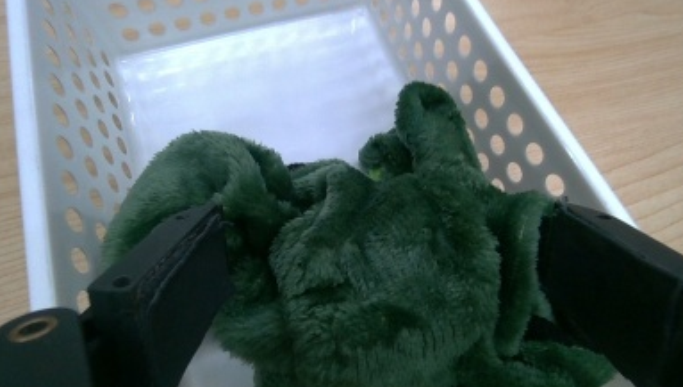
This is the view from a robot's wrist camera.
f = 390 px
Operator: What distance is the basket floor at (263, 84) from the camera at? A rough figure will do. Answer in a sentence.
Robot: From where the picture was taken, the basket floor at (263, 84) is about 22 cm away.
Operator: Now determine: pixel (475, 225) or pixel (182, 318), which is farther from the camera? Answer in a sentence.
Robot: Of pixel (475, 225) and pixel (182, 318), the one with the larger depth is pixel (475, 225).
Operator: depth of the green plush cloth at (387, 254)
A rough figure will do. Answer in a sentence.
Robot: Relative to the camera, the green plush cloth at (387, 254) sits at a depth of 10 cm.
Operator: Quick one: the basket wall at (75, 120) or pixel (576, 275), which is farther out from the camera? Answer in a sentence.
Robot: Of pixel (576, 275) and the basket wall at (75, 120), the more remote from the camera is the basket wall at (75, 120).
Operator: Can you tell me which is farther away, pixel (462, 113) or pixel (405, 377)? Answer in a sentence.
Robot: Out of pixel (462, 113) and pixel (405, 377), the one further from the camera is pixel (462, 113).
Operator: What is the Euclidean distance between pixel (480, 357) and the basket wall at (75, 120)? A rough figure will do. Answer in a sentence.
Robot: The real-world distance between pixel (480, 357) and the basket wall at (75, 120) is approximately 16 cm.
